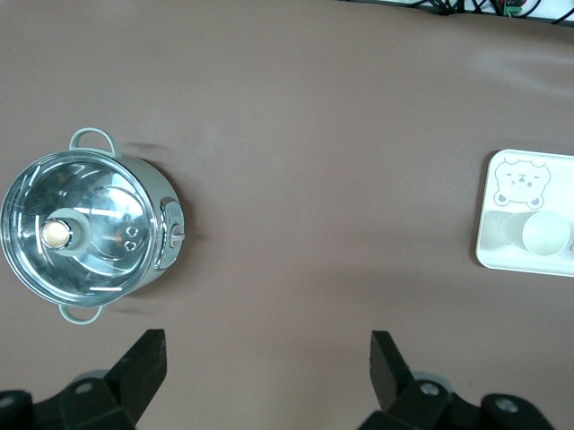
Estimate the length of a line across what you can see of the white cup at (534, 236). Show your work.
Real size ≈ 7.3 cm
Edges: (534, 211), (534, 253)
Size in pixels = 253 - 211 = 42 px
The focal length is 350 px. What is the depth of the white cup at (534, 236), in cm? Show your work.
Depth = focal length * real size / size in pixels = 350 * 7.3 / 42 = 60.8 cm
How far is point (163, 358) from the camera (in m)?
0.156
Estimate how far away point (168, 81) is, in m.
0.636
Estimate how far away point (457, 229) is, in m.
0.650
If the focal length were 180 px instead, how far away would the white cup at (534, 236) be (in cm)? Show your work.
Depth = focal length * real size / size in pixels = 180 * 7.3 / 42 = 31.3 cm
